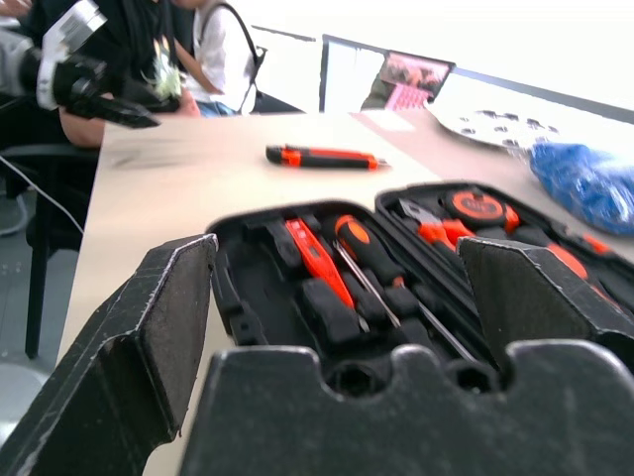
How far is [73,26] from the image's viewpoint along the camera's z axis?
1.282 ft

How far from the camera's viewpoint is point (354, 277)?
0.904ft

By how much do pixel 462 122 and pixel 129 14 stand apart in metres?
0.73

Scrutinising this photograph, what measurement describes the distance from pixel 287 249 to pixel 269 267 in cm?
1.9

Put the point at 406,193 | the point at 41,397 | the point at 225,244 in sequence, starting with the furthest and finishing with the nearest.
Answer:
the point at 406,193 → the point at 225,244 → the point at 41,397

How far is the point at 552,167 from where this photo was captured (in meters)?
0.45

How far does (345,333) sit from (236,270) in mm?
97

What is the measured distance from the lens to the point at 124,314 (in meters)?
0.06

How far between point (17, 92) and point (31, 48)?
0.162ft

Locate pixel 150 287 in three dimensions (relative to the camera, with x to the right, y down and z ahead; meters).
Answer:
(-0.028, 0.009, 0.066)

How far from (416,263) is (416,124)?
0.46m

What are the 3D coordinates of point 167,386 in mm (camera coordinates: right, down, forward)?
(-24, 25, 65)

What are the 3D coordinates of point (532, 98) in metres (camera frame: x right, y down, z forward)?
(0.505, -0.313, 0.897)

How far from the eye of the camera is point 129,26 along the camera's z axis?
841 millimetres

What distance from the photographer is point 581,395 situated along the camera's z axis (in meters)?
0.04

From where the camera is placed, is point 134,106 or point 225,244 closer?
point 225,244

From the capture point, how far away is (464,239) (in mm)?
100

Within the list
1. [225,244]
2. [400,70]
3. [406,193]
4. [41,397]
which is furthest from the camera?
[400,70]

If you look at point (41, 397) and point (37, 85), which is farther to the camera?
point (37, 85)

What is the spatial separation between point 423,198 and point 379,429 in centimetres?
35.1

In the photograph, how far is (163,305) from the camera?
0.219 ft

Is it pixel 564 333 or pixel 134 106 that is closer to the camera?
pixel 564 333

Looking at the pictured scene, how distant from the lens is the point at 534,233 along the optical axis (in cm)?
32.4
